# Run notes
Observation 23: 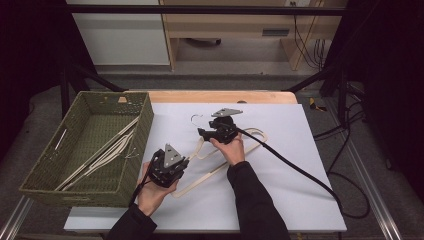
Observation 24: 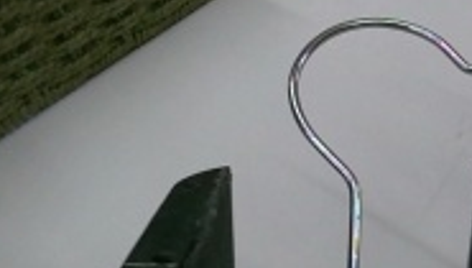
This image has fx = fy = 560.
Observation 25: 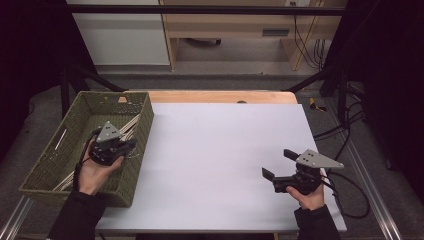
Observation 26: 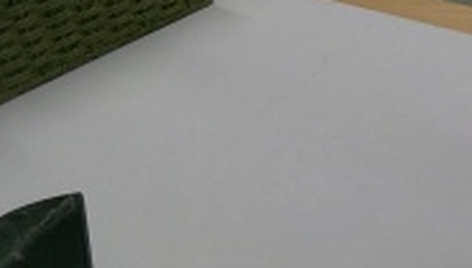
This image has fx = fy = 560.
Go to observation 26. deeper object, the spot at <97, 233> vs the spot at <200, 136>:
The spot at <200, 136>.
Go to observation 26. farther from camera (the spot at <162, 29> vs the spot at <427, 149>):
The spot at <162, 29>.
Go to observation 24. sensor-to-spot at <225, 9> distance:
32.7 cm.
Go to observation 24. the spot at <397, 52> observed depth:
26.8 cm.
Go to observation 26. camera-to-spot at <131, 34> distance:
53.1 cm.
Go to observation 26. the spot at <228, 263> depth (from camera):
28.7 cm.
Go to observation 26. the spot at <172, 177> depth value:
35.5 cm.
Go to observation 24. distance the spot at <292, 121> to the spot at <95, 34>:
11.4 cm.
